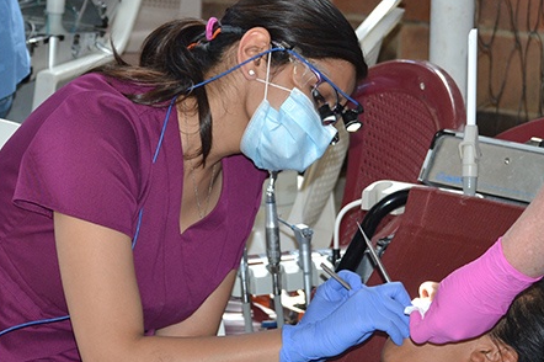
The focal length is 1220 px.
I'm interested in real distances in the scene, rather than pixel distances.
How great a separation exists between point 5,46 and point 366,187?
879mm

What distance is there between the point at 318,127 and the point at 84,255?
37cm

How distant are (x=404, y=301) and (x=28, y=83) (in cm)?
159

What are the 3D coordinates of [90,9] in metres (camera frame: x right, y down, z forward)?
(-0.46, -0.43, 3.06)

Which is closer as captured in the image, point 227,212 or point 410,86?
point 227,212

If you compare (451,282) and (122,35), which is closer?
(451,282)

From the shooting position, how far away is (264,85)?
1.67 meters

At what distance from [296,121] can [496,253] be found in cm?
41

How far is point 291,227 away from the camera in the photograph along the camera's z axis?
1822mm

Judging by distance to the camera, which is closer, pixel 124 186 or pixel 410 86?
pixel 124 186

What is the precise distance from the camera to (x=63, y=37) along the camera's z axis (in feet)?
9.85

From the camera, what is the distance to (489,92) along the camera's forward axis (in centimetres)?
401

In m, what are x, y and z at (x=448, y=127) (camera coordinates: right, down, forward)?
(0.32, -0.10, 2.21)

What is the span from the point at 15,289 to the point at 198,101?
37 cm

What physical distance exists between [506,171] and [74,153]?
624mm

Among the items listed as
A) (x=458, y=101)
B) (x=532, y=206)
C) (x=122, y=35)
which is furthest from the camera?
(x=122, y=35)

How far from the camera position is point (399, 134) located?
2.35 m

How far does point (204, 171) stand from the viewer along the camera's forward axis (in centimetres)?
177

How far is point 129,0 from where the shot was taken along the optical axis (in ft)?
10.4

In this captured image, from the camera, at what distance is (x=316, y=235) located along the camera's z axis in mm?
2887

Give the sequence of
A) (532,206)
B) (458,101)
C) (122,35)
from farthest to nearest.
(122,35), (458,101), (532,206)

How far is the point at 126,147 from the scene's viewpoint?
1.62 m

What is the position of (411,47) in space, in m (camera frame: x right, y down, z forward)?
(0.47, -0.45, 4.06)
